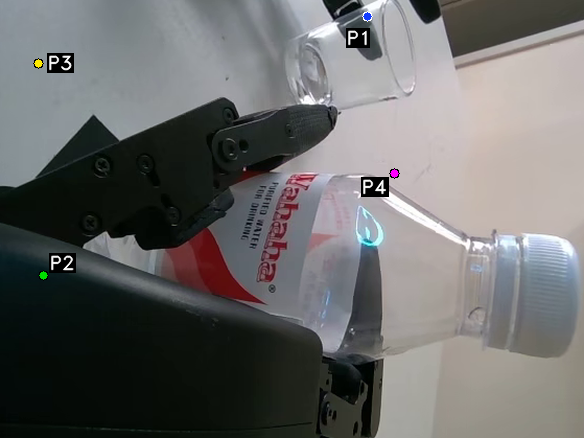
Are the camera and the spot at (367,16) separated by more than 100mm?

Yes.

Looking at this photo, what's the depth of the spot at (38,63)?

168mm.

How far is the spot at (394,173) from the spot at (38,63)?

388mm.

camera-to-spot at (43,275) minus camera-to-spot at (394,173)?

-434mm.

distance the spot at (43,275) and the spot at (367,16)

285mm.

